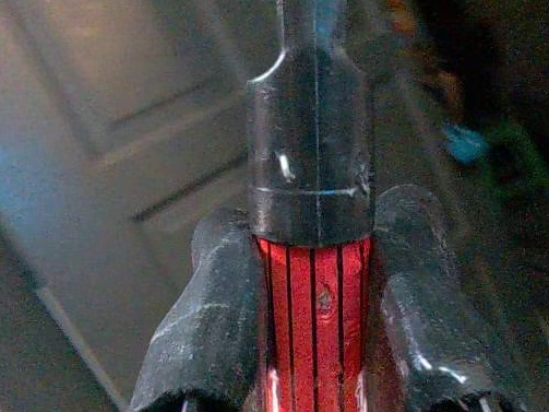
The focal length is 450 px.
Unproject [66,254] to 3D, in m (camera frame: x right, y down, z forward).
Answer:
(-0.241, 0.055, 0.514)

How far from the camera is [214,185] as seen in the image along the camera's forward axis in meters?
0.59

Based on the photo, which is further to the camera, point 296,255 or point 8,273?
point 8,273

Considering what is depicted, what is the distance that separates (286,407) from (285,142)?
0.05 meters

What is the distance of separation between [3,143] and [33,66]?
0.09 meters

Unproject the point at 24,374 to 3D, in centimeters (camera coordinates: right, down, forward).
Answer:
(-26.9, 18.1, 47.7)

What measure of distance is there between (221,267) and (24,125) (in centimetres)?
51.4

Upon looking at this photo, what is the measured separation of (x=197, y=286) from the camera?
70 mm

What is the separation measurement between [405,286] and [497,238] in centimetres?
97.1

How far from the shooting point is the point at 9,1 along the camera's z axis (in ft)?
1.57

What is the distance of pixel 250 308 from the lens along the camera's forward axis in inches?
2.68

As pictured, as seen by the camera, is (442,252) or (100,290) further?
(100,290)

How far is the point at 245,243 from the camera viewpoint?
80mm

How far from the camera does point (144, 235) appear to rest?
0.55 metres

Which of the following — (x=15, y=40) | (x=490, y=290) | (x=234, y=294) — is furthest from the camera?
(x=490, y=290)

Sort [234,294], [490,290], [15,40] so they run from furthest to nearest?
[490,290]
[15,40]
[234,294]

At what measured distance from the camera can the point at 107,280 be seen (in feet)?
1.74

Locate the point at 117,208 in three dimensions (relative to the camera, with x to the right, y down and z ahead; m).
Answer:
(-0.189, 0.002, 0.537)

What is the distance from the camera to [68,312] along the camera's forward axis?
1.679 feet

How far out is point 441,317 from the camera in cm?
6.2

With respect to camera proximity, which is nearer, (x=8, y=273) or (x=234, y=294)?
(x=234, y=294)

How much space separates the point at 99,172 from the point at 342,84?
1.674 ft
